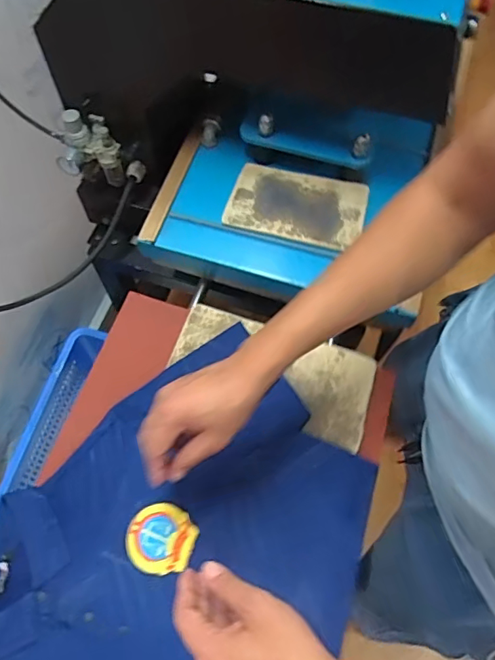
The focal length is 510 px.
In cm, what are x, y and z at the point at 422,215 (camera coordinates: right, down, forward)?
(15.6, -10.5, 45.9)

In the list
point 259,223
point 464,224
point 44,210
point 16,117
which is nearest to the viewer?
point 464,224

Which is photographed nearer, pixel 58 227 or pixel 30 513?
pixel 30 513

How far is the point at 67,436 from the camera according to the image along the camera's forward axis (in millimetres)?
727

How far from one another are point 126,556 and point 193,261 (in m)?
0.402

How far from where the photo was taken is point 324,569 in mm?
610

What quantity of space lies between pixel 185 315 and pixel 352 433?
0.945ft

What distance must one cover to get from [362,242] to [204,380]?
20.0cm

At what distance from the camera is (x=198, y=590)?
0.475 meters

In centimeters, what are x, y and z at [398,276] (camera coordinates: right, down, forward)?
(14.0, -5.2, 48.3)

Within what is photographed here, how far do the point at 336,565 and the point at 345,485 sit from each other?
88 millimetres

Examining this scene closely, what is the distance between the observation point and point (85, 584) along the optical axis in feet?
1.961

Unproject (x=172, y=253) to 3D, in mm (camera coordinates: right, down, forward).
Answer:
(-114, -116, 752)

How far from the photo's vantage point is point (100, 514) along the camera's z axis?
2.048ft

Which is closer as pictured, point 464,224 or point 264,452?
point 464,224

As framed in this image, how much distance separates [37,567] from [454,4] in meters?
0.777

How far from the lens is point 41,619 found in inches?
23.09

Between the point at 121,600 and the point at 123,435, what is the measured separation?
18.5cm

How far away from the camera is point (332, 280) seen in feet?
1.595

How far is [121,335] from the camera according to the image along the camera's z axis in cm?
73.6

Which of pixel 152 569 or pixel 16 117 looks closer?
pixel 152 569

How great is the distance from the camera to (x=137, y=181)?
2.833 ft

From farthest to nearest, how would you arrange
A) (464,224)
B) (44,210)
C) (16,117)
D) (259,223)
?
(44,210)
(16,117)
(259,223)
(464,224)
